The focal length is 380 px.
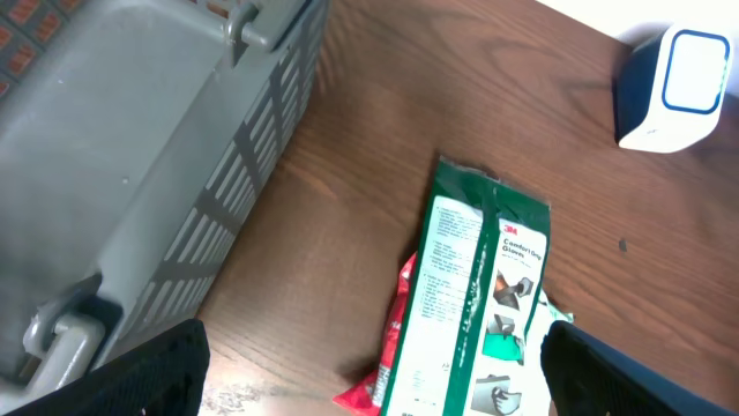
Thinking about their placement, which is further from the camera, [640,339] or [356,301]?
[640,339]

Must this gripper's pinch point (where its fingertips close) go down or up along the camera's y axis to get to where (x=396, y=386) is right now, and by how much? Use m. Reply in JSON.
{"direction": "down", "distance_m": 0.115}

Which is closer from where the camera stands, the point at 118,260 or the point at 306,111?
the point at 118,260

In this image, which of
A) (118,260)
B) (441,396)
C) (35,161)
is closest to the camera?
(118,260)

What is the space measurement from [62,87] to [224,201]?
284 millimetres

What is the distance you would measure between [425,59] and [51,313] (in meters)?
0.415

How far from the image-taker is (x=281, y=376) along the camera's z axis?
35.3 centimetres

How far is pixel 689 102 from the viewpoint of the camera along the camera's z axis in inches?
15.98

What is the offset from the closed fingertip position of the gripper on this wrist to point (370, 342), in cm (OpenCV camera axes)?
(-0.1, 9.9, 27.5)

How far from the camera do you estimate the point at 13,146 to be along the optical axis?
349mm

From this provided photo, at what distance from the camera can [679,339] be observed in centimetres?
42.4

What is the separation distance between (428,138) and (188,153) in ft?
0.969

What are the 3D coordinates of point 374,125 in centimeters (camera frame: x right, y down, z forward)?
(0.3, -9.2, 41.7)

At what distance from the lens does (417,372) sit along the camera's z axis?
1.051ft

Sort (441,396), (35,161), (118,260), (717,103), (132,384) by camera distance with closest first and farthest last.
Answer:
1. (132,384)
2. (118,260)
3. (441,396)
4. (35,161)
5. (717,103)

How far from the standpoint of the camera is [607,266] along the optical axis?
16.84 inches

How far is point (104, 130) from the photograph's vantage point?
0.366 metres

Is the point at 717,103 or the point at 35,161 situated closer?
the point at 35,161

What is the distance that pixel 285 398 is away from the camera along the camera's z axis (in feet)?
1.147

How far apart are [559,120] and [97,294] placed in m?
0.480

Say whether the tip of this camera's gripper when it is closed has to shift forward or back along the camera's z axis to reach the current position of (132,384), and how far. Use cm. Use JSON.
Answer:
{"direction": "back", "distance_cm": 2.5}

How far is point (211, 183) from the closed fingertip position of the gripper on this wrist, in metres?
0.125

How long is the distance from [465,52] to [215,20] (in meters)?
0.289

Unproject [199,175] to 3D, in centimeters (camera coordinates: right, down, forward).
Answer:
(-8.1, -1.6, 17.5)

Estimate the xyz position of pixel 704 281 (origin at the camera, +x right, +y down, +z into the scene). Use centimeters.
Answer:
(39.8, 8.7, 44.4)

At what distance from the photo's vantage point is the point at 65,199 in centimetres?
34.8

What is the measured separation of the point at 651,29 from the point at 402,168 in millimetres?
367
